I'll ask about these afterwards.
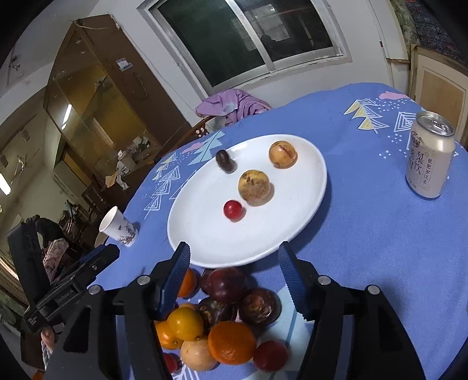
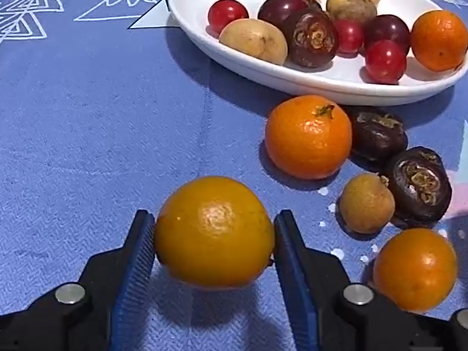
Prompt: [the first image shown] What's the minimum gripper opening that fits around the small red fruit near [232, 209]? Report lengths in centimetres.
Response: Just about 2.5 cm.

